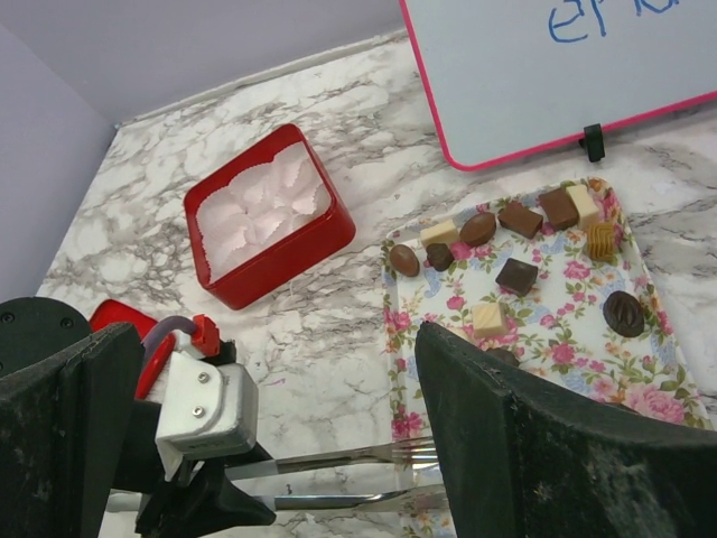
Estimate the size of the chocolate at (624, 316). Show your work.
Real size ≈ 3.3 cm
Edges: (624, 291), (624, 335)
Apparent size = 335 - 291 = 44 px
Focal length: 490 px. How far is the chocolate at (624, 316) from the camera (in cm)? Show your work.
Distance = focal length * real size / apparent size = 490 * 3.3 / 44 = 36.8 cm
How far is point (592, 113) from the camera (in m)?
0.437
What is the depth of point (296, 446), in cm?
46.2
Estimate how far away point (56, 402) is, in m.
0.097
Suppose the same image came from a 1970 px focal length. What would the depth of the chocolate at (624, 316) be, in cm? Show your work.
Distance = focal length * real size / apparent size = 1970 * 3.3 / 44 = 147.8 cm
